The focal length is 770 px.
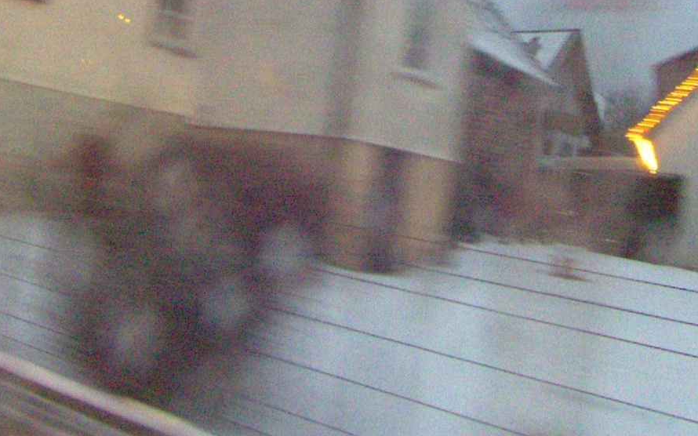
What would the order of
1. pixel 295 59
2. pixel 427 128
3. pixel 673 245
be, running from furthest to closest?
pixel 673 245 > pixel 427 128 > pixel 295 59

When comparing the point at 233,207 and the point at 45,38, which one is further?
the point at 45,38

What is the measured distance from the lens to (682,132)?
21.8m

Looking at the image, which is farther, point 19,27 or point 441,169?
point 441,169

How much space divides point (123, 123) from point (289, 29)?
2.63 meters

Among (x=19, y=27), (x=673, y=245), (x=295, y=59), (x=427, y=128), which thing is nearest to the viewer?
(x=19, y=27)

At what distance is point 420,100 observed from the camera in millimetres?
11392

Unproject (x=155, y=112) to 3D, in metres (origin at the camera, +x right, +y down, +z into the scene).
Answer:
(-2.80, -1.48, 11.16)

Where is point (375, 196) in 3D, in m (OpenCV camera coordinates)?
(0.36, -0.30, 10.79)

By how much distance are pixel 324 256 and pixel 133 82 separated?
7.95m

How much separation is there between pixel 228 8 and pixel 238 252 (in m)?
8.47

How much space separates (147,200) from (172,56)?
7.79 m

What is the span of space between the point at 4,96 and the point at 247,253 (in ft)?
22.7

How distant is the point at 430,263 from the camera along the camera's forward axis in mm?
12230

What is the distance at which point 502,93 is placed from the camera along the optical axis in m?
20.9

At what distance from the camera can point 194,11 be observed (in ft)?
38.2

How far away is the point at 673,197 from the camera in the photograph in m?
19.7

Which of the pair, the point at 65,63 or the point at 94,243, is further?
the point at 65,63

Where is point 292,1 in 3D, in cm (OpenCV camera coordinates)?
(-79, -291, 1065)

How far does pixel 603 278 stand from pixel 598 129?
50cm

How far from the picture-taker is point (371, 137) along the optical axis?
410 inches

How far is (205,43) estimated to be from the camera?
38.0 feet

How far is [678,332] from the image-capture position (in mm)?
8073
